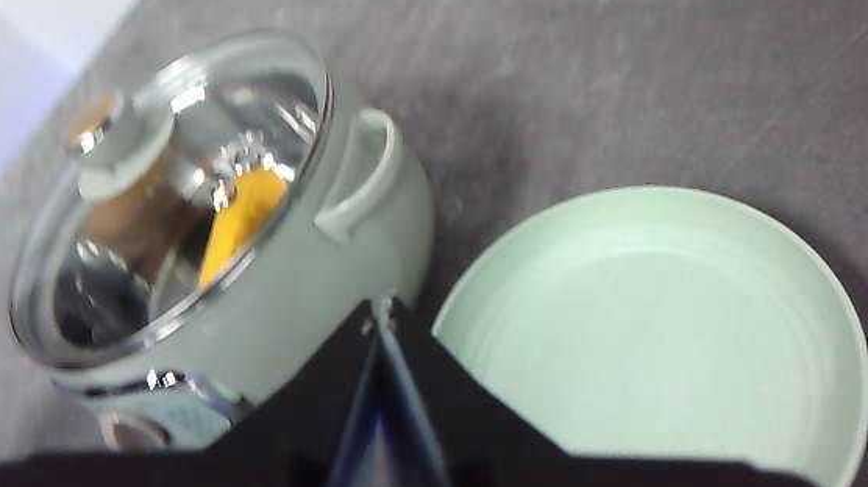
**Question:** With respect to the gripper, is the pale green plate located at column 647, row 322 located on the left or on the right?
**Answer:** Right

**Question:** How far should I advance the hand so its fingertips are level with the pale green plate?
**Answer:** About 7.2 inches

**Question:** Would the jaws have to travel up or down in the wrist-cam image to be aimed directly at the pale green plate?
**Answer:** Down

